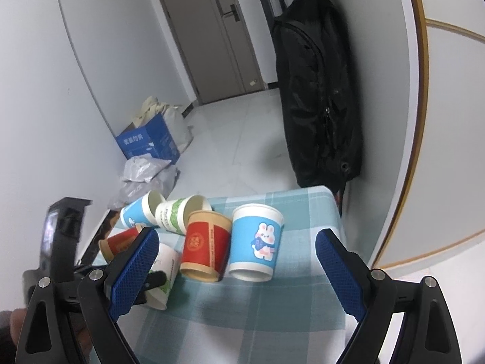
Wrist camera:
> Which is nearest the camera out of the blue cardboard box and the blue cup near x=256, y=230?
the blue cup
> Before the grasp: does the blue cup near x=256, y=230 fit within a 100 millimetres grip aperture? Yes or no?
yes
